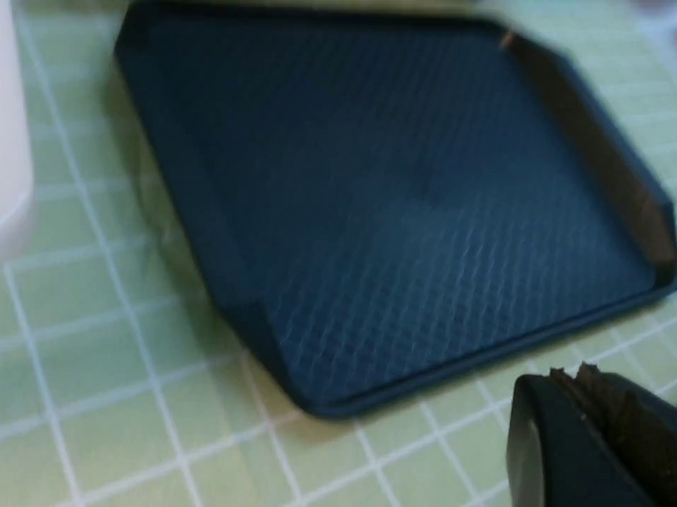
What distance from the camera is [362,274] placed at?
0.40 metres

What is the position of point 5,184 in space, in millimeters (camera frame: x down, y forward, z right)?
(-19, 173, -91)

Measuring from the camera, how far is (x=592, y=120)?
58.1 cm

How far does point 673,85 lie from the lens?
29.70 inches

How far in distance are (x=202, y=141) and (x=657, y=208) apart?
0.38m

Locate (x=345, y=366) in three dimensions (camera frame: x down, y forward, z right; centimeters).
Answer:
(6.4, 35.7, 0.4)

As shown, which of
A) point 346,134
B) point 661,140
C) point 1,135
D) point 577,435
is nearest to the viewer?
point 577,435

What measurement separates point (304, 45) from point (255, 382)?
11.13 inches

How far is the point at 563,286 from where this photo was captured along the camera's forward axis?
1.553ft

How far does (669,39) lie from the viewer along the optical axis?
2.709 ft

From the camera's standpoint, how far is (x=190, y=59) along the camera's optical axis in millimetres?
436

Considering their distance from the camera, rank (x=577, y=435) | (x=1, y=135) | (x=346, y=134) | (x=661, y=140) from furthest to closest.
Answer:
1. (x=661, y=140)
2. (x=346, y=134)
3. (x=1, y=135)
4. (x=577, y=435)

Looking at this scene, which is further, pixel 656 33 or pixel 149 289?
pixel 656 33

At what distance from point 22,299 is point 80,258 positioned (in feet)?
0.12

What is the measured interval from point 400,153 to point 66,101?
0.756 feet

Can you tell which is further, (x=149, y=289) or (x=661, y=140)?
(x=661, y=140)

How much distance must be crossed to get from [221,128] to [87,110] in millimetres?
81

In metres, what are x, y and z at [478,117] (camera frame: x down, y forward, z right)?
(-0.115, 0.545, 0.119)

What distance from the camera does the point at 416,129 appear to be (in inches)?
19.71

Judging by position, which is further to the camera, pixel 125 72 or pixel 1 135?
pixel 125 72

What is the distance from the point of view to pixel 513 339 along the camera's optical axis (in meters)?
0.42

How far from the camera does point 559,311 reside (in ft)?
1.50

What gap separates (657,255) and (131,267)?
0.42 metres
